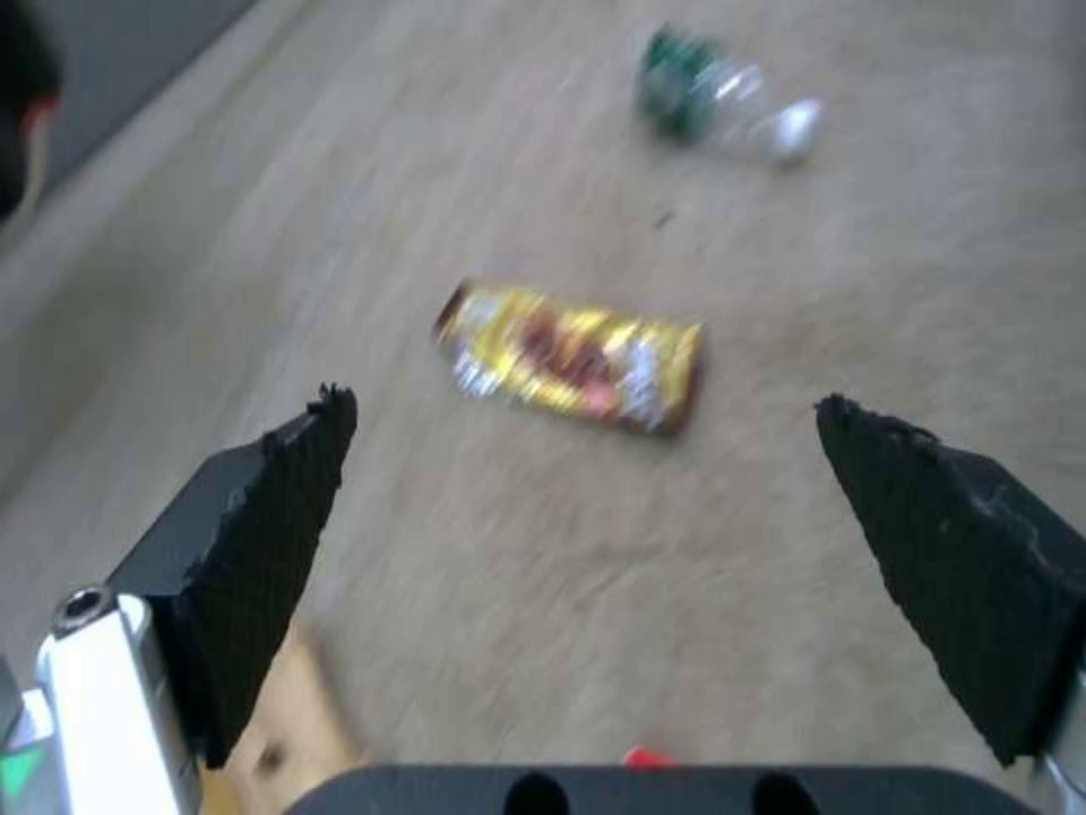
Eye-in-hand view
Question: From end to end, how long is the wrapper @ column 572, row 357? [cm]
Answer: around 21.5 cm

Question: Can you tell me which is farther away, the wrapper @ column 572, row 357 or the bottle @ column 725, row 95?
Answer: the bottle

